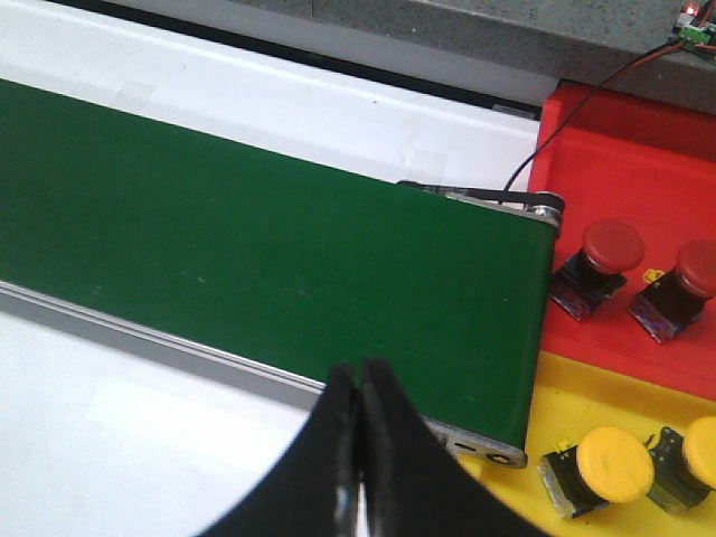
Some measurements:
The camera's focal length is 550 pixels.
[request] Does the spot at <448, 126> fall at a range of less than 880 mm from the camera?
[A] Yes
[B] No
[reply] A
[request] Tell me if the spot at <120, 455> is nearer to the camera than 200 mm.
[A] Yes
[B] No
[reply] B
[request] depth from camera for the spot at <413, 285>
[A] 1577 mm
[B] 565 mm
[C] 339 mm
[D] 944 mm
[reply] C
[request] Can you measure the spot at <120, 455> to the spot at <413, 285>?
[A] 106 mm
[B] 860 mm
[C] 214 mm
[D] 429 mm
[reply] C
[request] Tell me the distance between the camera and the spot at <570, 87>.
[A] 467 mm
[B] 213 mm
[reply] A
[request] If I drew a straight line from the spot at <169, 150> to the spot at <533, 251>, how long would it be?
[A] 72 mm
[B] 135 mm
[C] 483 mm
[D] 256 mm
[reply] D
